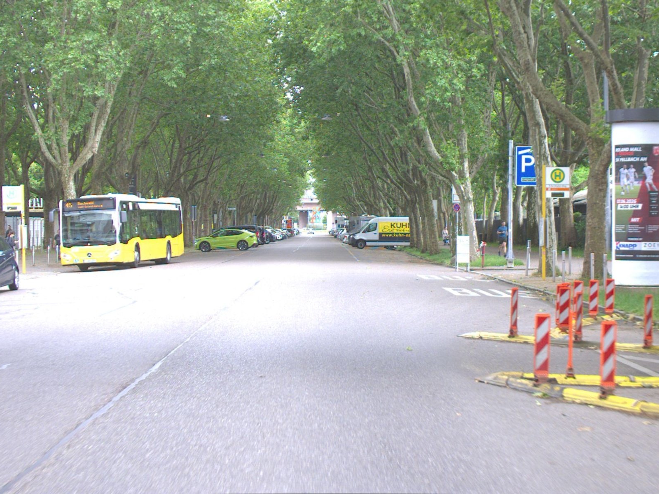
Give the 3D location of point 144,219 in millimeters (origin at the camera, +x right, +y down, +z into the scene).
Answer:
(-7612, -1120, 58124)

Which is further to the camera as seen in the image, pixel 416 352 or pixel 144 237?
pixel 144 237

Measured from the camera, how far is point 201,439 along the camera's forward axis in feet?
33.3

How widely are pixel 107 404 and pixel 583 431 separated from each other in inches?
161

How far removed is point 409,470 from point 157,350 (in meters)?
8.83

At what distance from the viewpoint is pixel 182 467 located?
913 centimetres

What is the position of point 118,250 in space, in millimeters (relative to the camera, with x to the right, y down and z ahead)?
(-8433, 161, 56340)

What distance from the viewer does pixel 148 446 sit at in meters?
9.87

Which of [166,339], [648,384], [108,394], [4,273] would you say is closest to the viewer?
[108,394]

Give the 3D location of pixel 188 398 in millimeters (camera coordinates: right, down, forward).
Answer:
(-1252, 1339, 12553)

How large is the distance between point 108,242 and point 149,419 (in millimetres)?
45685

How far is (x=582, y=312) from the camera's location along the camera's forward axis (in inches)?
780

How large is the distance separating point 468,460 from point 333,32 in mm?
55339

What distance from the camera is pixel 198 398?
41.3 ft

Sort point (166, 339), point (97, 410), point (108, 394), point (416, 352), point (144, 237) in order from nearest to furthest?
point (97, 410), point (108, 394), point (416, 352), point (166, 339), point (144, 237)

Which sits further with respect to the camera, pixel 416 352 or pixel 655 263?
pixel 655 263

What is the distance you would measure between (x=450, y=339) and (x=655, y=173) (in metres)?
12.8

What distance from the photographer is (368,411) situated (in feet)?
38.6

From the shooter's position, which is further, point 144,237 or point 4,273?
point 144,237

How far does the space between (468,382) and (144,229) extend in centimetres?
4475

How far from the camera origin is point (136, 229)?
189ft

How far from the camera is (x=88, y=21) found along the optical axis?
65.2 metres

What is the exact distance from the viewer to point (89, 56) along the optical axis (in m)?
59.9
